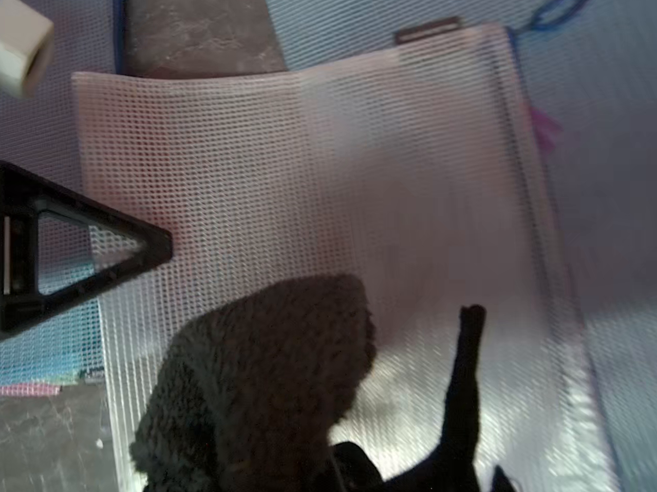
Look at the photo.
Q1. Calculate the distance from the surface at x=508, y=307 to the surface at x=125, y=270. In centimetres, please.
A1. approx. 19.3 centimetres

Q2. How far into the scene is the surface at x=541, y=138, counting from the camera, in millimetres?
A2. approx. 199 millimetres

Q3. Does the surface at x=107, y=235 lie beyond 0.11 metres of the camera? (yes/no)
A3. yes

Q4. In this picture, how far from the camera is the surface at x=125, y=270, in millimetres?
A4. approx. 154 millimetres

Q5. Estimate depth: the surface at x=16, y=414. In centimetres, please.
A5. approx. 19.0 centimetres

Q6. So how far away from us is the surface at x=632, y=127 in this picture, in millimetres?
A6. approx. 199 millimetres

